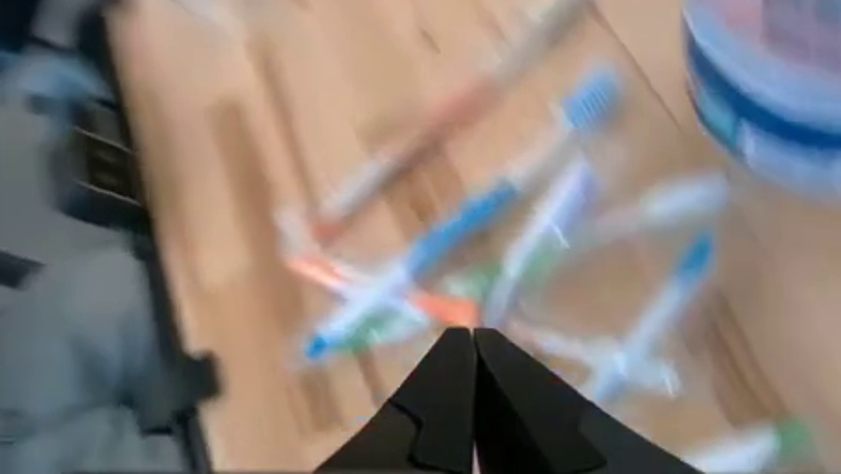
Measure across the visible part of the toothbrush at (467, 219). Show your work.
True span ~ 18.5 cm
Endpoints: (322, 355), (617, 81)
Span in pixels = sqrt((617 - 322)**2 + (355 - 81)**2) = 403 px
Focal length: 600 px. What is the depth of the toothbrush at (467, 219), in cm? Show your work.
Depth = focal length * true span / span in pixels = 600 * 18.5 / 403 = 27.5 cm
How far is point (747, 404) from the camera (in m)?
0.218
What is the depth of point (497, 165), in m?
0.284
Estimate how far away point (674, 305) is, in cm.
23.6
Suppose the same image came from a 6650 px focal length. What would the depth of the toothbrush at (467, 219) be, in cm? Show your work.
Depth = focal length * true span / span in pixels = 6650 * 18.5 / 403 = 305.3 cm
